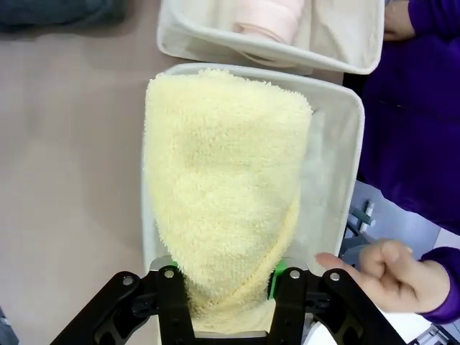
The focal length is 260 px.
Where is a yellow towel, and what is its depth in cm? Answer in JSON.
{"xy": [226, 139], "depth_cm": 9.3}
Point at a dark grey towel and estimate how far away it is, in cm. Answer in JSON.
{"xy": [74, 14], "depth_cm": 19.6}
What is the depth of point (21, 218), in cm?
28.4
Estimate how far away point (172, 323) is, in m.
0.077
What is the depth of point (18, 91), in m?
0.239
